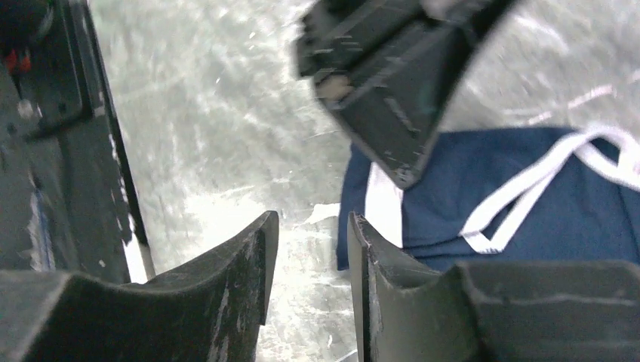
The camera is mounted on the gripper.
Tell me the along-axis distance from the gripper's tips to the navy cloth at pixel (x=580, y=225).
0.016 m.
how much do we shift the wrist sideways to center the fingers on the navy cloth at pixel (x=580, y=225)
Right: 0.149 m.
